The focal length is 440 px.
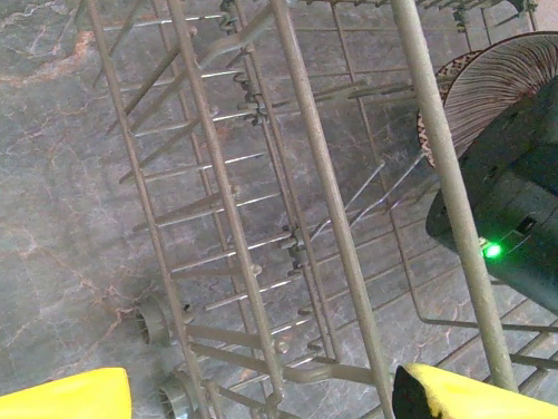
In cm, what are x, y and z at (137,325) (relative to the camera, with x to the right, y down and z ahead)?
(-9.3, 7.7, 28.2)

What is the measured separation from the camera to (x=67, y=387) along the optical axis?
0.08m

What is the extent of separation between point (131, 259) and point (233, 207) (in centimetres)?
16.1

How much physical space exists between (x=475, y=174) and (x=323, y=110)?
267 mm

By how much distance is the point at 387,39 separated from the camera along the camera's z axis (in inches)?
18.96

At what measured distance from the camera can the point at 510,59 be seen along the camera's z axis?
0.986 feet

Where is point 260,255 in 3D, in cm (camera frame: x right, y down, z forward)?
(-1.5, 3.7, 34.4)

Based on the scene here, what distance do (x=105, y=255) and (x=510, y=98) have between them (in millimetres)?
305

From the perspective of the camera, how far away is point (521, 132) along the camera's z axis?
0.460 feet

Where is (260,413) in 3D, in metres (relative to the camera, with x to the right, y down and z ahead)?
(-0.008, 0.082, 0.173)

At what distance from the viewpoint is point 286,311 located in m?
0.35

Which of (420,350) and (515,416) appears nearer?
(515,416)

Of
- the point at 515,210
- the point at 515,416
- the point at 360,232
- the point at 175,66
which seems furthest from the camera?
the point at 360,232

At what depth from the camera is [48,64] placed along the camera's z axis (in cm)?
27.9

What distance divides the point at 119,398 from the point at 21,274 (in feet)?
0.66

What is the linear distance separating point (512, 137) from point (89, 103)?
0.832 feet

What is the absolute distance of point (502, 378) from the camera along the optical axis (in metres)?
0.10

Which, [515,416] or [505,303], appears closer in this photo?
[515,416]

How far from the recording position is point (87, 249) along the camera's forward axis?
272 mm

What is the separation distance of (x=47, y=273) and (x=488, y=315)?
0.25m

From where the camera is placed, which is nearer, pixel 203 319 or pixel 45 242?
pixel 45 242

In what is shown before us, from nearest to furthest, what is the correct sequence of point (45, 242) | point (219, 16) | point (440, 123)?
point (440, 123), point (45, 242), point (219, 16)

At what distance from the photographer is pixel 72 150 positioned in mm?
278
